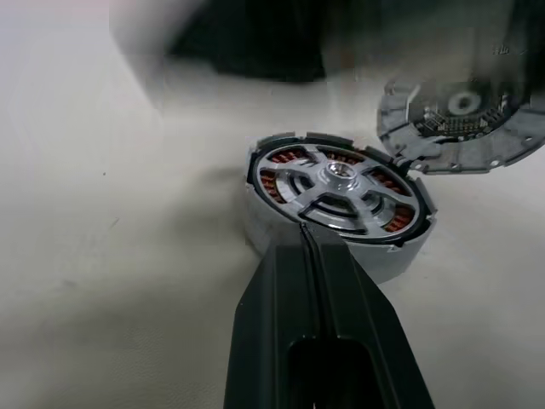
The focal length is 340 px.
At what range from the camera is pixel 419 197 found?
0.147 metres

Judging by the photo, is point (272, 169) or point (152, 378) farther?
point (272, 169)

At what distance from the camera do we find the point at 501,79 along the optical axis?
0.116m

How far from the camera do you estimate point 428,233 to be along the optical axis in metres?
0.138

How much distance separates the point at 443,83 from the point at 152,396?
14.6cm

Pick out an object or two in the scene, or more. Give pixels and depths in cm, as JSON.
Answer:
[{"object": "motor housing", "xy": [336, 204], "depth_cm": 13.3}, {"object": "lid", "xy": [460, 123], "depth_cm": 13.3}, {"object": "spoked rotor", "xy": [338, 181], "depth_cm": 14.0}]

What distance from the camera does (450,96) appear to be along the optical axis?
128mm

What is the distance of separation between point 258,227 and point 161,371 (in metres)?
0.060

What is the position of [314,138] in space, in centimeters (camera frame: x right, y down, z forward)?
(2.1, -3.4, 16.6)

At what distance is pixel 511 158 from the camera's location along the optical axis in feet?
0.433

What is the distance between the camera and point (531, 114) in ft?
0.391

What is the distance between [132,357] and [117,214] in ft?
0.229

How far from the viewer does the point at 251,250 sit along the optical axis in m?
0.147

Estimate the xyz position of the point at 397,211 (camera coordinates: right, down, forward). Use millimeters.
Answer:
(51, 2, 137)

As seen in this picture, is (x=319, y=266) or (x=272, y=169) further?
(x=272, y=169)

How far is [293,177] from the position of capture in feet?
0.465
